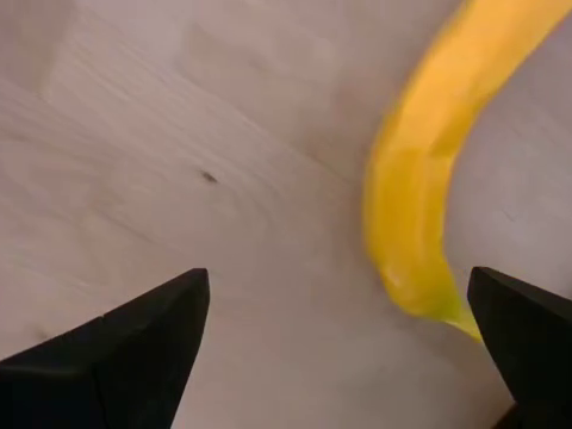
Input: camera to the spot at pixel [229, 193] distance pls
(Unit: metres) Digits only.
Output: 0.187
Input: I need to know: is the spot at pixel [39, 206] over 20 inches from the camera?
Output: no
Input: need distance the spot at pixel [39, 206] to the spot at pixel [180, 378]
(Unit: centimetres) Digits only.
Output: 15.6
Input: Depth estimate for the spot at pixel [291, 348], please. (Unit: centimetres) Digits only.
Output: 19.8
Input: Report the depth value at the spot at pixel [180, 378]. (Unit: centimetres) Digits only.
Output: 8.9
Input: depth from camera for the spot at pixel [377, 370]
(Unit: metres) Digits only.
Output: 0.194
